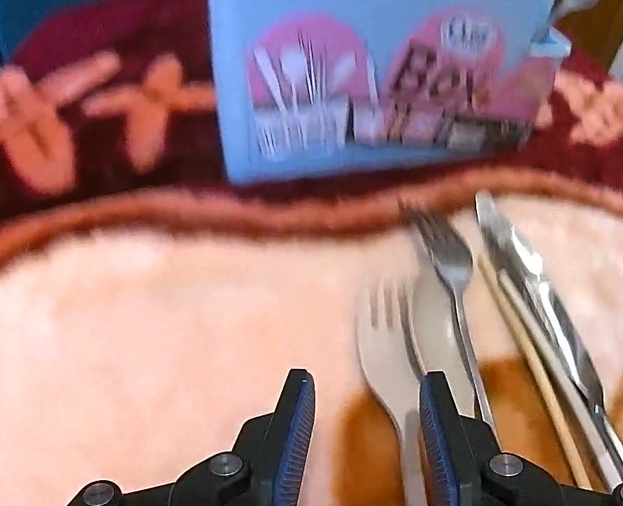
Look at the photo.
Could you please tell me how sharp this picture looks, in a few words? Somewhat soft and blurry
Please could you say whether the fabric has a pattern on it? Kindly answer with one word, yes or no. Yes
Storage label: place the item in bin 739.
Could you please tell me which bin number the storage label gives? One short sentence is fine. The label says bin 739.
What's the camera's distance to the blue box located at [373, 71] in centimeters? Approx. 17.4 cm
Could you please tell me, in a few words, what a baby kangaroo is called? A joey
i need the depth for pixel [65, 107]
Report lengths in centimeters. Approx. 24.7 cm
dist the blue box located at [373, 71] to pixel [454, 196] in centimeters? Approx. 7.6 cm
Camera-to-pixel [335, 495] range in centimeters? Approx. 12.6 cm
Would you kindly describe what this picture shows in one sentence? A gripper with two black fingers is over a soft patterned fabric where forks and other long, thin utensils lie near a light blue box with pink on its label.
